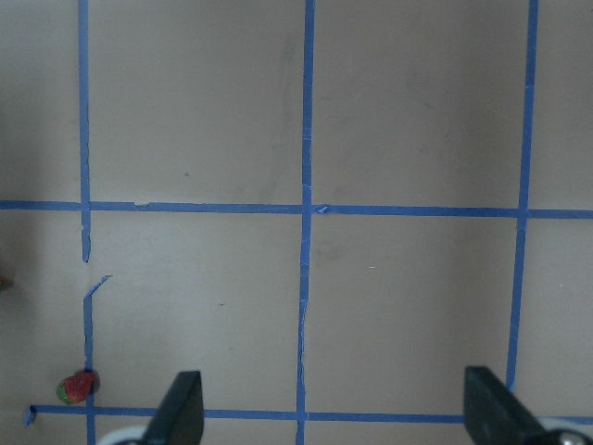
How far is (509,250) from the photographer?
18.60 inches

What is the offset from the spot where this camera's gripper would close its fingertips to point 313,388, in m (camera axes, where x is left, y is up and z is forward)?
(-0.006, -0.131, 0.332)

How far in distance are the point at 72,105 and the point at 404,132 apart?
1.171 feet

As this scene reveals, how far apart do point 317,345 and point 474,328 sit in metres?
0.178

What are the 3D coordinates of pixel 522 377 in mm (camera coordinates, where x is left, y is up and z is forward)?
(-255, -175, 488)

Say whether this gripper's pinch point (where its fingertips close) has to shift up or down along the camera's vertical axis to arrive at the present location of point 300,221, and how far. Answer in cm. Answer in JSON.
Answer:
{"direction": "up", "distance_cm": 6.1}

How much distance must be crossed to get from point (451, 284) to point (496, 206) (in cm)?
9.8

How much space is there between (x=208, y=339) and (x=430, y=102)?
0.357 meters

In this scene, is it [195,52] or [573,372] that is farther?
[573,372]

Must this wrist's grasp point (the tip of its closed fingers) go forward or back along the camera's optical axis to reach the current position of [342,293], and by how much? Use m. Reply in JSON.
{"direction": "forward", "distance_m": 0.320}

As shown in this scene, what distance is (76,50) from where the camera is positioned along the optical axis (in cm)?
45.5

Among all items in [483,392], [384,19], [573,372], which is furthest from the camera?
[573,372]

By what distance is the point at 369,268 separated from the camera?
47.7 centimetres

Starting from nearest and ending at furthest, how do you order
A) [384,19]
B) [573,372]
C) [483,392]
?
[483,392], [384,19], [573,372]

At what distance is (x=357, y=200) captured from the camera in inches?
18.45

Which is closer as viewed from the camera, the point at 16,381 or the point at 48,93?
the point at 48,93

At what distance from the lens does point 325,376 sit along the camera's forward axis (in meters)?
0.491

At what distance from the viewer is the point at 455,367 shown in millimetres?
488

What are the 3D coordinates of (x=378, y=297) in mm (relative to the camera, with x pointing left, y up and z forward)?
(-90, -82, 480)

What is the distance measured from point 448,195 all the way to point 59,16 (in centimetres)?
45.6

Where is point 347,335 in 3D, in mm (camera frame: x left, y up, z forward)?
(-56, -125, 485)

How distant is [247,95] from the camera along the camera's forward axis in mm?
458

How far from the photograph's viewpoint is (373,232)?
472mm

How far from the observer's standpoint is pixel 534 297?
478 mm

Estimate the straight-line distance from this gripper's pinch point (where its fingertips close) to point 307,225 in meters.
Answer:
0.317

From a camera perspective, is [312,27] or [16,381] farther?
[16,381]

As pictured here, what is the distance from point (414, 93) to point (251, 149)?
18.3cm
